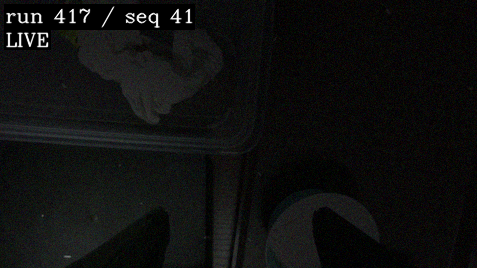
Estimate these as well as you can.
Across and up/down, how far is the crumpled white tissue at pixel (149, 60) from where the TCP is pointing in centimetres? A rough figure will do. 7 centimetres left, 4 centimetres up
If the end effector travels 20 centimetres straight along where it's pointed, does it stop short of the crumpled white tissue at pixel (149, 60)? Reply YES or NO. NO
